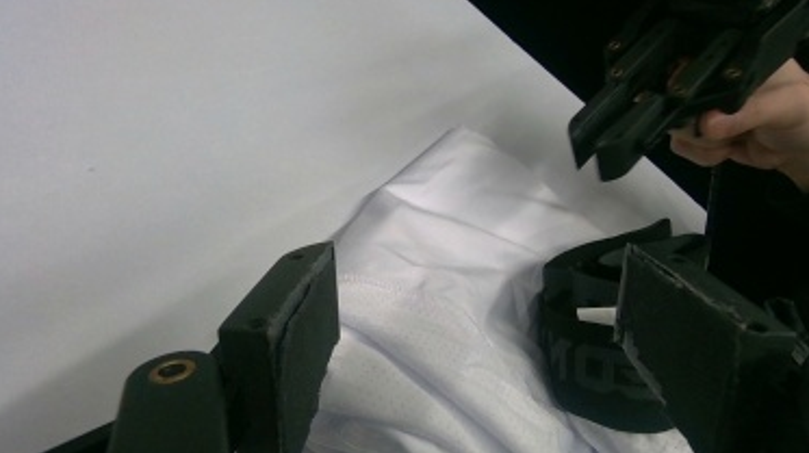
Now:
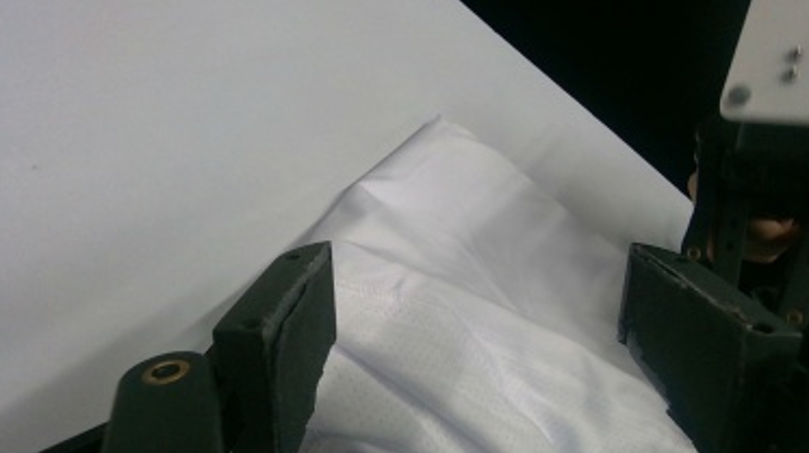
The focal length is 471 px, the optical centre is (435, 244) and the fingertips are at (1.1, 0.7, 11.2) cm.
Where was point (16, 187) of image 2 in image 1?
[75, 188]
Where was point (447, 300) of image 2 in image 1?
[463, 299]
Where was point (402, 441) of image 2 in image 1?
[427, 430]
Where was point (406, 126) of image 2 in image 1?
[429, 134]
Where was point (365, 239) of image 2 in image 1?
[389, 241]
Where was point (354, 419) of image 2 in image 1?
[378, 404]
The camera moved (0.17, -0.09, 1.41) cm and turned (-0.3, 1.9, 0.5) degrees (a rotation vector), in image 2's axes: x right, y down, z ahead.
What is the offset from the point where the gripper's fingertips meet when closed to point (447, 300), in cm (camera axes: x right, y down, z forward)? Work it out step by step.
Same point in image 1: (463, 299)
Lens distortion: small
Without the rotation = (463, 299) rotated by (0.3, -1.9, -0.5) degrees = (448, 296)
Disparity in y = 296 - 300 = -4 px, too small to triangulate
Estimated depth ~ 18.2 cm
Right of the camera = (x - centre x) * depth / focal length = (447 - 435) * 18.2 / 471 = 0.5 cm
Down from the camera = (y - centre y) * depth / focal length = (300 - 244) * 18.2 / 471 = 2.2 cm
Offset = (right, down, depth) - fingertips = (0.5, 2.2, 18.2) - (1.1, 0.7, 11.2) = (-0.6, 1.5, 7.0) cm
If I closed now, would that point be between the fingertips? no
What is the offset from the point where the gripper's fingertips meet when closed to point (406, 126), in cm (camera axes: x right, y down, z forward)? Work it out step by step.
Same point in image 1: (429, 134)
Lens distortion: small
Without the rotation = (429, 134) rotated by (0.3, -1.9, -0.5) degrees = (412, 131)
Disparity in x = 412 - 406 = 6 px, too small to triangulate
Estimated depth ~ 26.5 cm
Right of the camera = (x - centre x) * depth / focal length = (406 - 435) * 26.5 / 471 = -1.6 cm
Down from the camera = (y - centre y) * depth / focal length = (126 - 244) * 26.5 / 471 = -6.6 cm
Offset = (right, down, depth) - fingertips = (-1.6, -6.6, 26.5) - (1.1, 0.7, 11.2) = (-2.7, -7.3, 15.3) cm
If I closed now, would that point be between the fingertips? no
